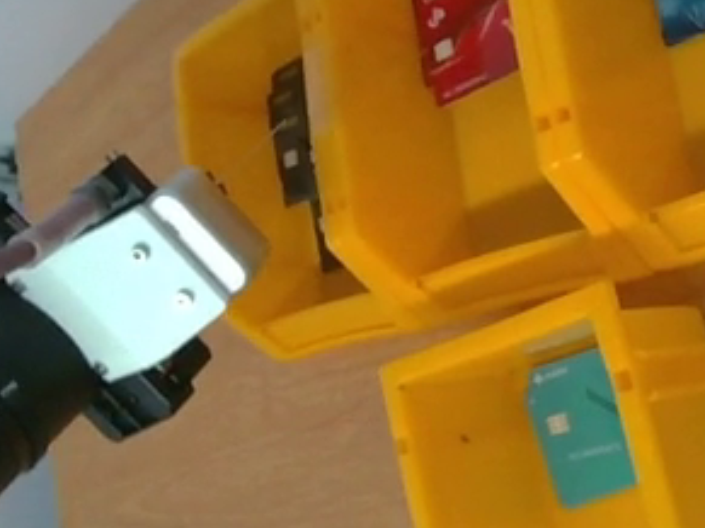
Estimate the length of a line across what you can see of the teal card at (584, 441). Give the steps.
Actual span ≈ 6.2 cm
Endpoints: (557, 360), (603, 498)
Apparent span = √((603 - 557)² + (498 - 360)²) = 145 px
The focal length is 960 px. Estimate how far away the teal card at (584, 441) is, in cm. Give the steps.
Depth = focal length × actual span / apparent span = 960 × 6.2 / 145 = 41.0 cm
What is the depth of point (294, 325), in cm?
50.5
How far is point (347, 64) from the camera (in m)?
0.438
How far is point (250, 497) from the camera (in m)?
0.597
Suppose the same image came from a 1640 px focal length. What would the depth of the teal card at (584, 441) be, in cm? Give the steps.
Depth = focal length × actual span / apparent span = 1640 × 6.2 / 145 = 70.1 cm
